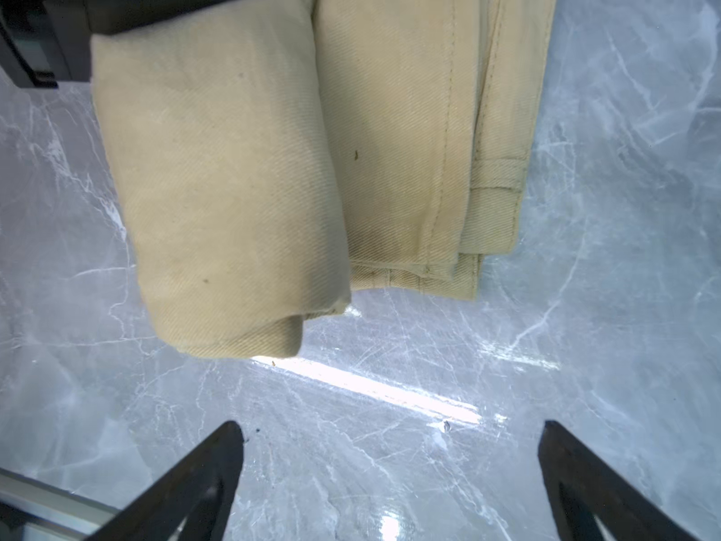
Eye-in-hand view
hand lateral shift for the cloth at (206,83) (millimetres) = left by 70
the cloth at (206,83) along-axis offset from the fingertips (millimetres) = 65
